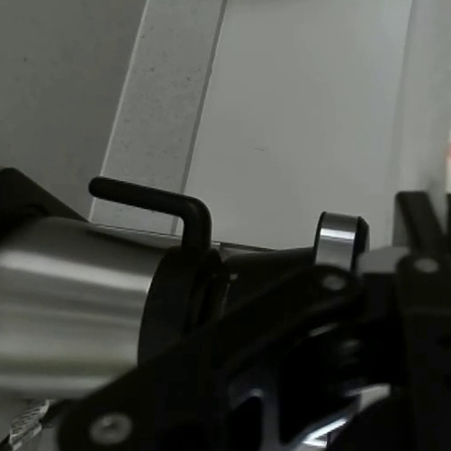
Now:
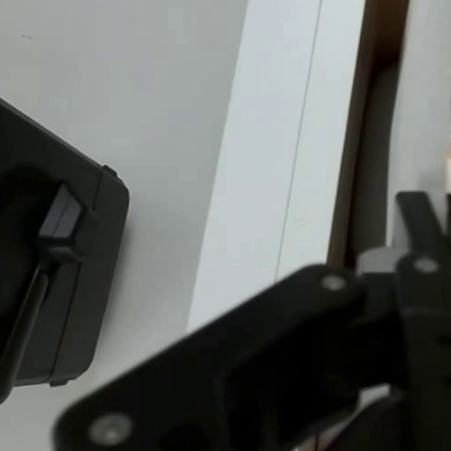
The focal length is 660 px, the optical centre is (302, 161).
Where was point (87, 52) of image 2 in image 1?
[312, 163]
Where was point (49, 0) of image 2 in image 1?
[277, 119]
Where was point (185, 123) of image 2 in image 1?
hidden
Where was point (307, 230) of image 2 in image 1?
out of view
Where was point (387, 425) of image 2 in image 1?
on the gripper
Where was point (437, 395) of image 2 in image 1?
on the gripper
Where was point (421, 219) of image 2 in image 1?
on the gripper
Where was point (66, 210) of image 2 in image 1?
hidden
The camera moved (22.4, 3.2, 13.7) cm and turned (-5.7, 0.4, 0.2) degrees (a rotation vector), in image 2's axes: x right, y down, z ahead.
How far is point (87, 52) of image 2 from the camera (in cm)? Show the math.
In image 1: (312, 163)
Lens distortion: small
Corrected for the turn = (312, 163) rotated by (5.7, -0.4, -0.2) degrees = (307, 97)
Parallax in x = 307 - 87 = 220 px
Pixels from centre = 307 - 302 = 5 px
Depth = (focal length * move right - pixels from centre * move ahead) / parallax = (660 * 22.4 - 5 * 13.7) / 220 = (14784 - 68.5) / 220 = 14715.5 / 220 = 66.9 cm
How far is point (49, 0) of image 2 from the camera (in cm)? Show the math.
In image 1: (277, 119)
Lens distortion: small
Corrected for the turn = (277, 119) rotated by (5.7, -0.4, -0.2) degrees = (272, 53)
Parallax in x = 272 - 49 = 223 px
Pixels from centre = 272 - 302 = -30 px
Depth = (focal length * move right - pixels from centre * move ahead) / parallax = (660 * 22.4 - (-30) * 13.7) / 223 = (14784 - (-411)) / 223 = 15195 / 223 = 68.1 cm
